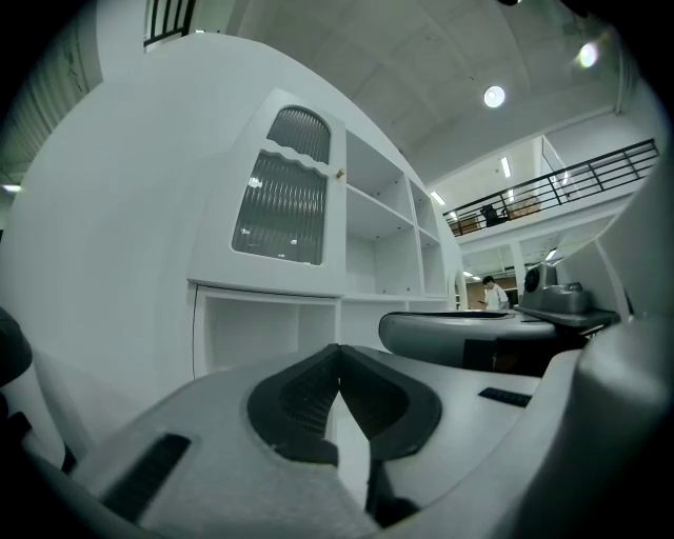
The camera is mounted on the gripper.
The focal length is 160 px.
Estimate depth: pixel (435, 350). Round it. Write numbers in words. Seven centimetres
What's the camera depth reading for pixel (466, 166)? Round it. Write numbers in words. Three hundred twenty-six centimetres
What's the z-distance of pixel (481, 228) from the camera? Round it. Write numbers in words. Two hundred eighty-nine centimetres
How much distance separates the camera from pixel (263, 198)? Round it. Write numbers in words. Twenty-nine centimetres
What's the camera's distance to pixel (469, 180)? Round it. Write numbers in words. Three hundred fifty-seven centimetres
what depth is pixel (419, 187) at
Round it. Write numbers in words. Seventy-eight centimetres
